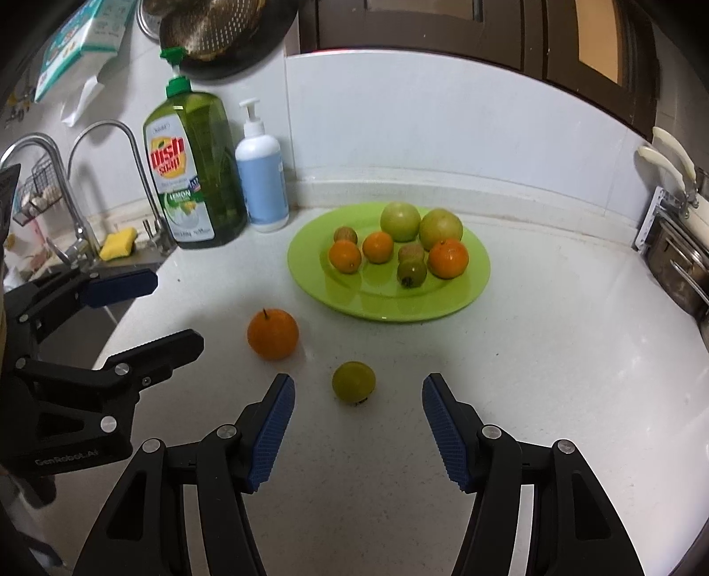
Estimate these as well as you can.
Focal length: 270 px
pixel of the small green fruit: x=353, y=382
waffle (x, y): Can't see any waffle
shallower of point x=142, y=188 and point x=317, y=128: point x=317, y=128
point-to-point distance point x=157, y=436–point x=478, y=199 (m): 0.50
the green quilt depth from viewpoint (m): Not in this picture
green dish-soap bottle pixel: x=195, y=173
white pump bottle (x, y): x=262, y=171
Euclidean point x=210, y=208–the green plate located at x=470, y=293 (m): 0.32
